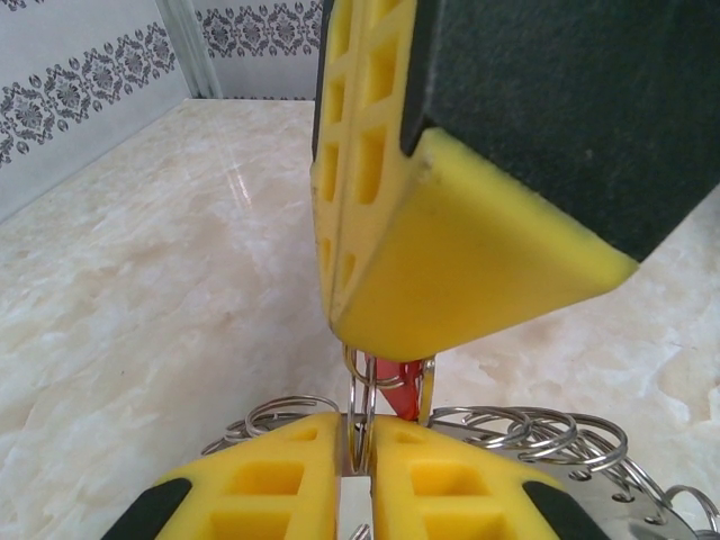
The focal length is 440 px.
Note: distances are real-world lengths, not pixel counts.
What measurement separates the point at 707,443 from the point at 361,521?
0.171 metres

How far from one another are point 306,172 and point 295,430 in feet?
1.343

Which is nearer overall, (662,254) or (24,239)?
(662,254)

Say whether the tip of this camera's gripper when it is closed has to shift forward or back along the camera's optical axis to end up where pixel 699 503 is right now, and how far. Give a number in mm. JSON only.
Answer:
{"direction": "forward", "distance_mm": 101}

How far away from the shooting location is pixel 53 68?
1.788 ft

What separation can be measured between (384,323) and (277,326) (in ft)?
0.829

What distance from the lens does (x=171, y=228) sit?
0.422 meters

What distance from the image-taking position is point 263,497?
6.1 cm

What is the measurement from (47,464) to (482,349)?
26.6 centimetres

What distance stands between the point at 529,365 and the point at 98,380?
279 mm

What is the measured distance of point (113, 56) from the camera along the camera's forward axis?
24.14 inches

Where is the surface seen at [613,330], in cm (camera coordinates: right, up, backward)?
(15.9, -3.4, -26.8)

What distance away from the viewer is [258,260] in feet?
1.209

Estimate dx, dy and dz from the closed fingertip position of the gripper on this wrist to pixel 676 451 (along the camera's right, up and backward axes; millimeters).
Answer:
(156, -52, -118)

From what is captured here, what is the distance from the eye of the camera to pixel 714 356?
0.245 meters

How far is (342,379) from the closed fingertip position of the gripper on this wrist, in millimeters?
179

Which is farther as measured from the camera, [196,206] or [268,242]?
[196,206]

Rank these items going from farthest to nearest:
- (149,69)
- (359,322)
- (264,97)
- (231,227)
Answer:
(264,97) → (149,69) → (231,227) → (359,322)

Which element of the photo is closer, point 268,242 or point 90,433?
point 90,433

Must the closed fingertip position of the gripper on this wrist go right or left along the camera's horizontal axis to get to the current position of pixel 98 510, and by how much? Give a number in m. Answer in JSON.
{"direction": "left", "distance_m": 0.135}

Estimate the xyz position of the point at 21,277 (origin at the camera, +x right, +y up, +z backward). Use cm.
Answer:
(-30.2, -0.3, -40.0)

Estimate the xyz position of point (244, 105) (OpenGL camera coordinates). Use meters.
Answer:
(-0.157, 0.245, -0.640)

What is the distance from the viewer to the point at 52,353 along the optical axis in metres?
0.321

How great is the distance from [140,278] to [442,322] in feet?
1.195

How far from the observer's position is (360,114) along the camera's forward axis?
0.203 ft

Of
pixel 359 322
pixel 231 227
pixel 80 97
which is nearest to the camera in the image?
pixel 359 322

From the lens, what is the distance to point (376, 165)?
61mm
